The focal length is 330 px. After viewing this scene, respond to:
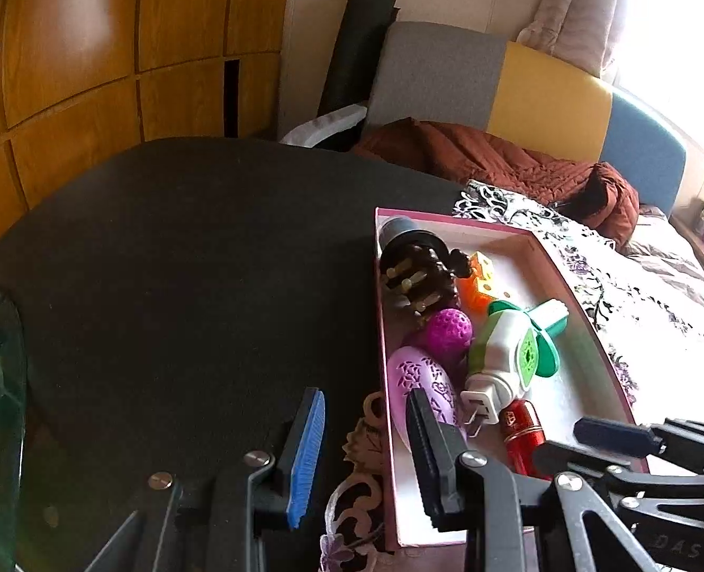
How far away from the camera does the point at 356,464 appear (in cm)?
16.5

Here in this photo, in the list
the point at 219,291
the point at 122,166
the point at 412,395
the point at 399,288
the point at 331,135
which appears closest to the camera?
the point at 412,395

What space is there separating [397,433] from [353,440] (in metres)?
0.027

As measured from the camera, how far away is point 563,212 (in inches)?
24.52

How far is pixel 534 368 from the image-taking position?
0.195 m

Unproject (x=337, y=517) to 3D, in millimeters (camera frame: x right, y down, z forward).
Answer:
(-9, 121, 139)

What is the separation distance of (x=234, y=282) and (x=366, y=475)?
7.50 inches

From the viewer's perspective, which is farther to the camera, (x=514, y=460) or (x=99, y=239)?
(x=99, y=239)

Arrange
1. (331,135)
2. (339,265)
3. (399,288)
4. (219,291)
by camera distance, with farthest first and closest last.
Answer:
(331,135)
(339,265)
(219,291)
(399,288)

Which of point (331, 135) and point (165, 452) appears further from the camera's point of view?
point (331, 135)

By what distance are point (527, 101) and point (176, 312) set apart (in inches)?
40.84

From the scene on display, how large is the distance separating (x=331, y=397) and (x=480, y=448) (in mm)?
102

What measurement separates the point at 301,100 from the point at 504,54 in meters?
0.886

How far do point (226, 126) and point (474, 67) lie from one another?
0.877 m

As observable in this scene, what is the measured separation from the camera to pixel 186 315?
0.783 feet

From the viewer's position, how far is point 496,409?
170 millimetres

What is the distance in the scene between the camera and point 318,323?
0.247 m

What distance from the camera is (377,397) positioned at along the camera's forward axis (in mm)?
202

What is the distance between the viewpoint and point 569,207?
62.4cm

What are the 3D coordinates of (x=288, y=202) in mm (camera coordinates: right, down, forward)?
(-78, -103, 386)

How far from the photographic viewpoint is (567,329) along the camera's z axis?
0.845ft

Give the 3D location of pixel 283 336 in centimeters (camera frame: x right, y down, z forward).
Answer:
(-5.0, 3.7, 23.4)

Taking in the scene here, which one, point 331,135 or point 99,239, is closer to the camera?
point 99,239
